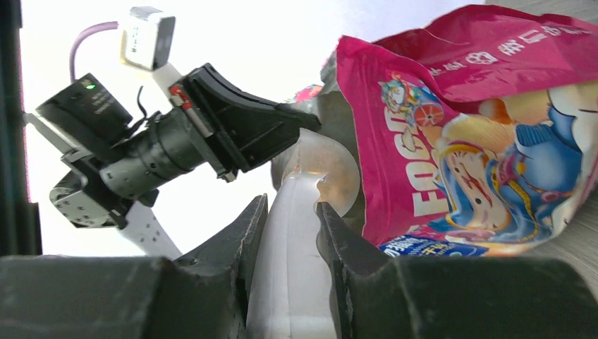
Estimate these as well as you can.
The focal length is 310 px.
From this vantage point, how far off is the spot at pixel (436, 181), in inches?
About 9.0 inches.
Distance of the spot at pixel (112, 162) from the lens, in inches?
About 10.8 inches.
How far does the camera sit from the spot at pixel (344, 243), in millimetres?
About 89 millimetres.
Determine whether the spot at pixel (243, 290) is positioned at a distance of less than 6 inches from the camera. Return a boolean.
True
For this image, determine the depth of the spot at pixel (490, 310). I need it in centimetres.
About 3.1 centimetres.
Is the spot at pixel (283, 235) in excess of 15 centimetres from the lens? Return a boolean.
False
